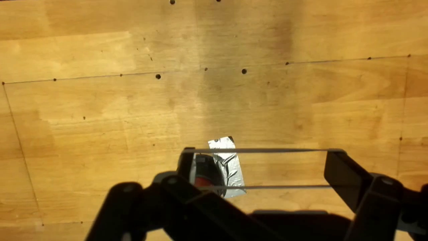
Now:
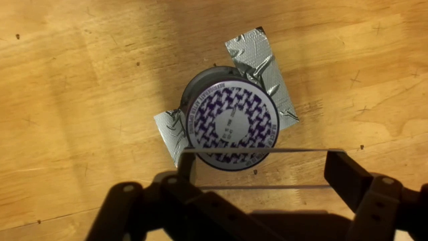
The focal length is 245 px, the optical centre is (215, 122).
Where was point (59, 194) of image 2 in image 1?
[95, 209]
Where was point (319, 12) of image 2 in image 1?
[268, 133]
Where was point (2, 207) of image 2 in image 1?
[60, 210]
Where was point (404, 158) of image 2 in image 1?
hidden
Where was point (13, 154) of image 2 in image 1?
[71, 182]
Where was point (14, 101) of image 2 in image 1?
[76, 153]
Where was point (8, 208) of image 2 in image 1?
[64, 211]
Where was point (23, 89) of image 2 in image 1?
[83, 147]
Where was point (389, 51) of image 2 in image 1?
[308, 162]
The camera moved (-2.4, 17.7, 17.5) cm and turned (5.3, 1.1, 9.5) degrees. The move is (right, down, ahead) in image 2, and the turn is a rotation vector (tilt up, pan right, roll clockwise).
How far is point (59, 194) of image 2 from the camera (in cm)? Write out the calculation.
Same point in image 1: (95, 209)
Lens distortion: small
With the camera's turn undone = (95, 209) rotated by (-5.3, -1.1, -9.5) degrees = (103, 257)
Parallax in y = 257 - 194 = 63 px
Pixels from centre = 257 - 122 = 135 px
Depth = (focal length * move down - pixels from centre * move ahead) / parallax = (245 * 17.7 - 135 * 17.5) / 63 = (4336.5 - 2362.5) / 63 = 1974 / 63 = 31.3 cm
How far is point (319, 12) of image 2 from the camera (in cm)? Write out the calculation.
Same point in image 1: (268, 133)
Lens distortion: small
With the camera's turn undone = (268, 133) rotated by (-5.3, -1.1, -9.5) degrees = (266, 147)
Parallax in y = 147 - 12 = 135 px
Pixels from centre = 147 - 122 = 25 px
Depth = (focal length * move down - pixels from centre * move ahead) / parallax = (245 * 17.7 - 25 * 17.5) / 135 = (4336.5 - 437.5) / 135 = 3899 / 135 = 28.9 cm
